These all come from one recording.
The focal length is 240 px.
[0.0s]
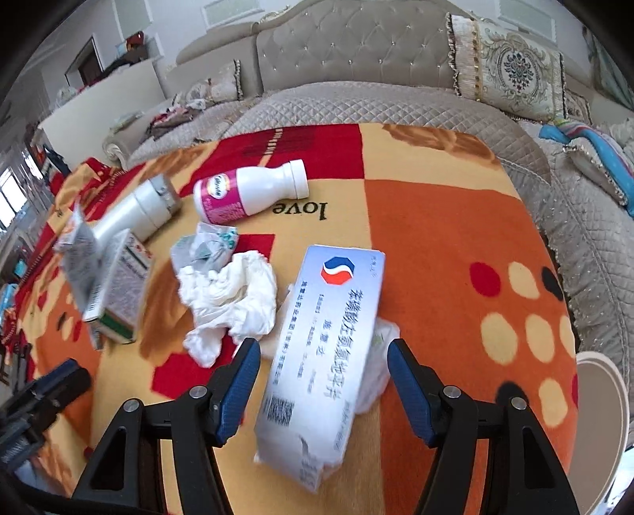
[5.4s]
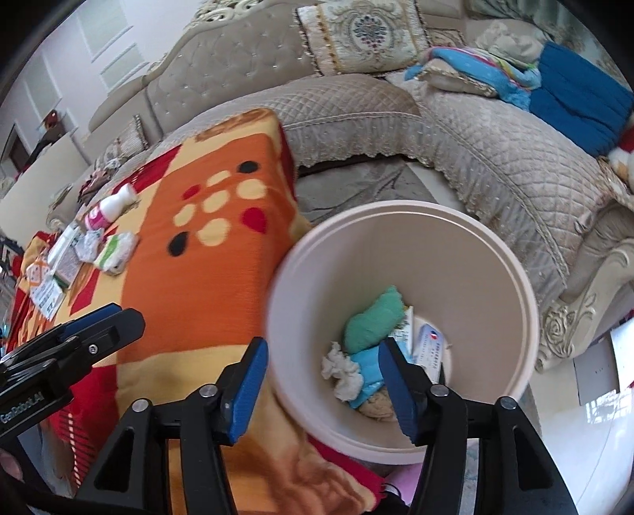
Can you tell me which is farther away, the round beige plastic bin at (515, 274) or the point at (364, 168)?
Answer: For the round beige plastic bin at (515, 274) versus the point at (364, 168), the deeper object is the point at (364, 168).
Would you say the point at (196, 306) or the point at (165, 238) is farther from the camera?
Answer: Of the pair the point at (196, 306) and the point at (165, 238), the one farther out is the point at (165, 238).
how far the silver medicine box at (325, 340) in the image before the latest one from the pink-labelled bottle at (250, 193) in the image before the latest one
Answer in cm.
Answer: As the crow flies, the silver medicine box at (325, 340) in the image before the latest one to the pink-labelled bottle at (250, 193) in the image before the latest one is 15.7 cm.
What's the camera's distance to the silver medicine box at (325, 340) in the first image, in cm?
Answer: The distance between the lens and the silver medicine box at (325, 340) in the first image is 11.4 cm.
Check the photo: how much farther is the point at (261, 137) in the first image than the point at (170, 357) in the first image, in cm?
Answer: Measured from the camera, the point at (261, 137) in the first image sits behind the point at (170, 357) in the first image by 19.8 cm.
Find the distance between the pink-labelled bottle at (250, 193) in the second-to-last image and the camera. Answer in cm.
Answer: The pink-labelled bottle at (250, 193) in the second-to-last image has a depth from the camera of 20.6 cm.
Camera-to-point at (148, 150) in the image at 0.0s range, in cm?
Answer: The camera is separated from the point at (148, 150) in the image at 0.0s by 93.0 cm.
